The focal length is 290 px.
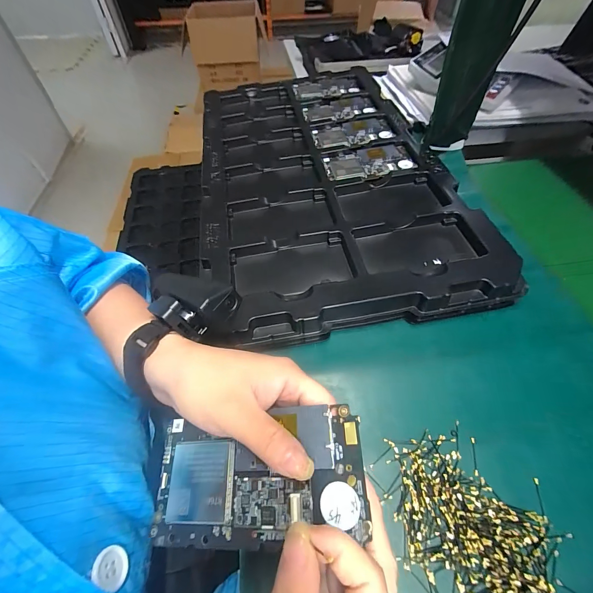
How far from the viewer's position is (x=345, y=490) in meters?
0.15

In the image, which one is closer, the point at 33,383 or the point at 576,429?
the point at 33,383

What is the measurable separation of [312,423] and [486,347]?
0.21 metres

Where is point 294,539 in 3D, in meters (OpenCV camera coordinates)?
(-0.001, 0.106, 0.128)

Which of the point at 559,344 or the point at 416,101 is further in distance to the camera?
the point at 416,101

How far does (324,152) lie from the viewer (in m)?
0.44

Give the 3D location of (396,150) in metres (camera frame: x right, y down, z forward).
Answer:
(0.148, -0.216, 0.436)

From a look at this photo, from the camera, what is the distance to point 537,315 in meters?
0.30

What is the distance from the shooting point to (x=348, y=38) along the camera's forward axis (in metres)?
0.65

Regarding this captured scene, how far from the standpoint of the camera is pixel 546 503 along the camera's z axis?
21.5cm

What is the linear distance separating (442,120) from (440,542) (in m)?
0.49

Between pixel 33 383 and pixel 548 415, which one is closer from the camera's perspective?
pixel 33 383

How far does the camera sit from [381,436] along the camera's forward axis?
0.808ft

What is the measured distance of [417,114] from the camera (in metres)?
0.52

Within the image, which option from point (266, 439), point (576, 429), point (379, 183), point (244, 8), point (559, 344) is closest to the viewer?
point (266, 439)

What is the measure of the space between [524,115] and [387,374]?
531 millimetres

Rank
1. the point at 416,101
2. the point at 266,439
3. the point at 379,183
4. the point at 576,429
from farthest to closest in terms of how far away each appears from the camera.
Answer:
the point at 416,101
the point at 379,183
the point at 576,429
the point at 266,439

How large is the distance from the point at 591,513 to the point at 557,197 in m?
0.41

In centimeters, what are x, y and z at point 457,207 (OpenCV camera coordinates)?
(19.4, -10.8, 35.4)

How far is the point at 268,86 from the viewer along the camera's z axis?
0.58m

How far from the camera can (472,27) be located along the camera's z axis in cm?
35.4

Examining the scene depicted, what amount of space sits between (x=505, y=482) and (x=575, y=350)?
0.15 metres
